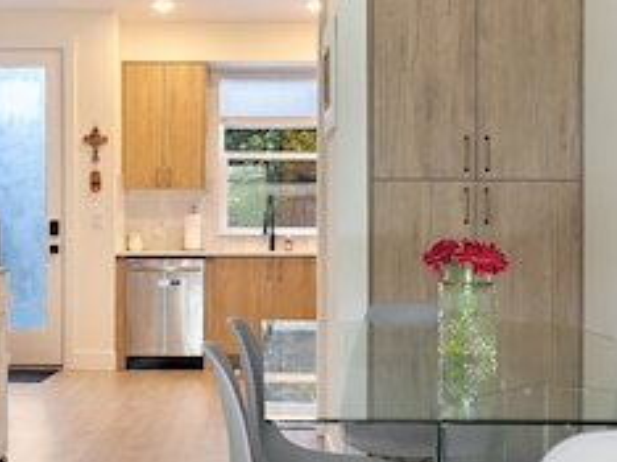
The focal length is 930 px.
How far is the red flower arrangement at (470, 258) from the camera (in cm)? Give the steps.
Opposite edges: (421, 257), (508, 259)
Physical size ≈ 20.9 cm
Size in the image = √((508 − 421)² + (259 − 257)²) = 87 px
Distance = focal length × physical size ÷ size in the image = 930 × 20.9 ÷ 87 = 223.4 cm
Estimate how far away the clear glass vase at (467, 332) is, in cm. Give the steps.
Opposite edges: (464, 269), (470, 415)
Physical size ≈ 34.3 cm
Size in the image = √((470 − 464)² + (415 − 269)²) = 146 px
Distance = focal length × physical size ÷ size in the image = 930 × 34.3 ÷ 146 = 218.5 cm
